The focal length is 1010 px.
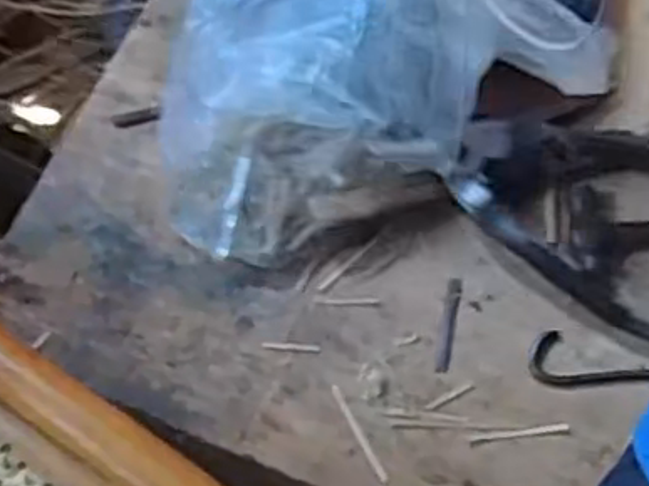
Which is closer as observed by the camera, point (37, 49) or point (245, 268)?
point (245, 268)

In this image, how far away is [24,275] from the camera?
553 millimetres

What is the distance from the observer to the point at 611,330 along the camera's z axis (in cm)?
52.4

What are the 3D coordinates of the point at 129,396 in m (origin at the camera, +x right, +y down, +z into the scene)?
(-0.100, 0.079, 0.526)

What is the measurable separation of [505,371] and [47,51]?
59.9 cm

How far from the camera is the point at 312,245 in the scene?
1.806 feet

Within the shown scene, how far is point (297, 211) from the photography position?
1.759ft

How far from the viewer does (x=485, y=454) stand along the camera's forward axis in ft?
1.661

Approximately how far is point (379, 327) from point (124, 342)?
134 millimetres

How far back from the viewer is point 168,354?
53.2 centimetres

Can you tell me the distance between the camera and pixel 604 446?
50.4cm

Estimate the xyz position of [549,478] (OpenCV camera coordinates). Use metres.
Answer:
(0.113, 0.118, 0.500)

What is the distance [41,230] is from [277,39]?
17.4cm

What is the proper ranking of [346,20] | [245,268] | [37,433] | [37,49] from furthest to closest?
[37,49] → [245,268] → [346,20] → [37,433]

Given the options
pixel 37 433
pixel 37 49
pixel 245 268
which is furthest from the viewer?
pixel 37 49

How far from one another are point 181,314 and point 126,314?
0.096ft

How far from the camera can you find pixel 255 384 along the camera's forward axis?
1.719 feet

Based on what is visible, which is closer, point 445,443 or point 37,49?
point 445,443

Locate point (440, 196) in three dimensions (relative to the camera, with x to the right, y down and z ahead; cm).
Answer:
(6.1, -2.4, 53.5)

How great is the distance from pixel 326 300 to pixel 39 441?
0.166 m

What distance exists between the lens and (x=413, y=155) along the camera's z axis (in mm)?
533

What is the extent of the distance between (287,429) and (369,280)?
0.090m
